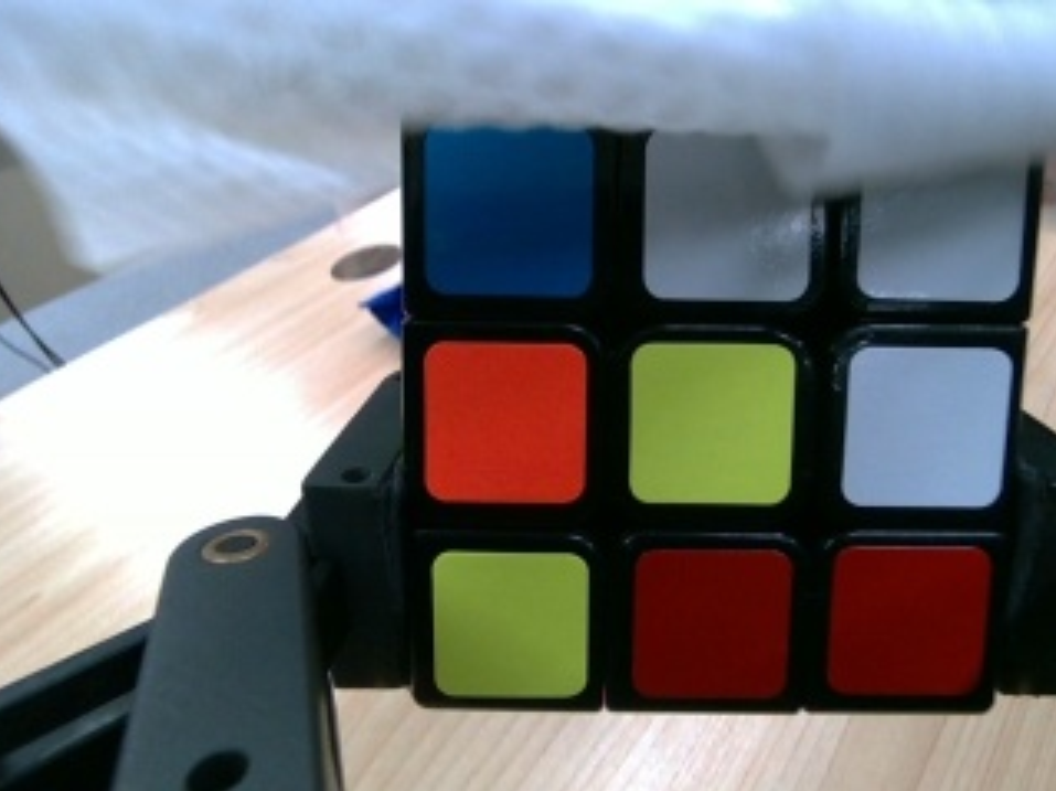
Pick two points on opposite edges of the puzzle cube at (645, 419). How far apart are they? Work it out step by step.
True size ~ 6.3 cm
Opposite edges: (404, 416), (1013, 426)
Apparent size = sqrt((1013 - 404)**2 + (426 - 416)**2) = 609 px
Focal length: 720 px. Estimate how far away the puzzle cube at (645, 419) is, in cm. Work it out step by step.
Distance from the camera = focal length * true size / apparent size = 720 * 6.3 / 609 = 7.4 cm
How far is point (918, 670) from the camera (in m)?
0.078
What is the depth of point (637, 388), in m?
0.074
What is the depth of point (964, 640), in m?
0.077
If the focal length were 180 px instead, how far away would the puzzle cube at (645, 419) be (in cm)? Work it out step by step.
Distance from the camera = focal length * true size / apparent size = 180 * 6.3 / 609 = 1.9 cm
